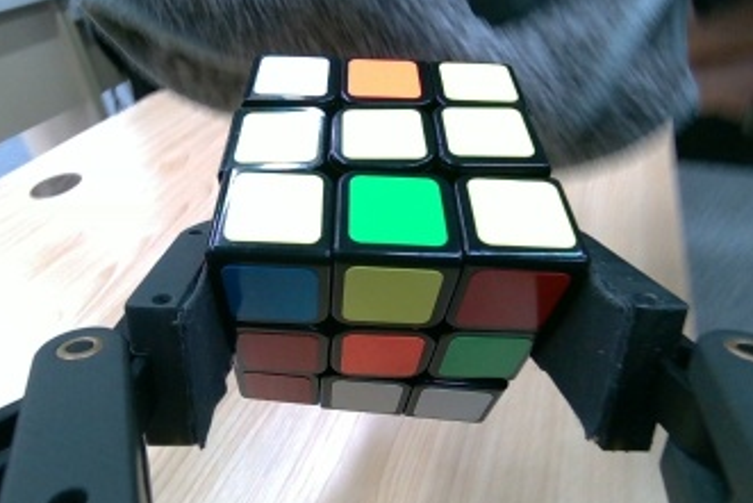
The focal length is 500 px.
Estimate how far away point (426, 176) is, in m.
0.088
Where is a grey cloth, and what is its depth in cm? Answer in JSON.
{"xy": [594, 51], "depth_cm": 13.9}
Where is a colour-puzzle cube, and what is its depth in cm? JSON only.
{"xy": [396, 258], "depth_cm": 7.8}
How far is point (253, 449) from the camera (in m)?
0.222
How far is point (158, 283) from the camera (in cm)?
7.8
